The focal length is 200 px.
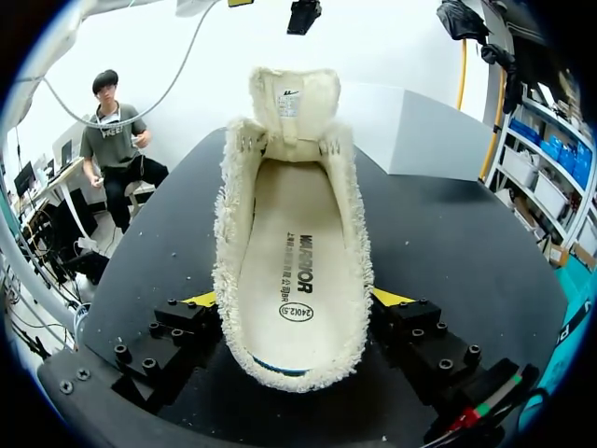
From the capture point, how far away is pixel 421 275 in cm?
14.3

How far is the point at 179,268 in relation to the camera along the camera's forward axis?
14.2 centimetres

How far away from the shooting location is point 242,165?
0.350 feet

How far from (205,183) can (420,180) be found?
33.8cm

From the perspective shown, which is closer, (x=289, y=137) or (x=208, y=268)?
(x=208, y=268)

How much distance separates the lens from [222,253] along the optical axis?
0.086 m

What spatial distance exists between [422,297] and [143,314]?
8.67 inches

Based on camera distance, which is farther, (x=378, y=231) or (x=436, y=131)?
(x=436, y=131)

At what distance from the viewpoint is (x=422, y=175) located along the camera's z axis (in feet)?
0.977

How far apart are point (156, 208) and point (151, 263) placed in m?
0.101

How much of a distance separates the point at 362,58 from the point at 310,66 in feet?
1.258

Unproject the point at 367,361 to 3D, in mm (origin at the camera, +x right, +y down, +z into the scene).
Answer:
(42, 86, 93)

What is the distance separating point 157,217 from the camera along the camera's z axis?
19.4 cm

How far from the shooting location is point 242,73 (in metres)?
1.028

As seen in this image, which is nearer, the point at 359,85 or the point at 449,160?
the point at 449,160

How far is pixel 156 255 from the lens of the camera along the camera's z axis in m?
0.150

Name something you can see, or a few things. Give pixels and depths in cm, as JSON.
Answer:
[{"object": "insole", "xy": [291, 252], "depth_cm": 13.0}, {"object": "tongue", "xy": [291, 98], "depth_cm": 15.7}]

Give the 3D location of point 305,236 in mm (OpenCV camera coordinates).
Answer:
(4, 11, 143)
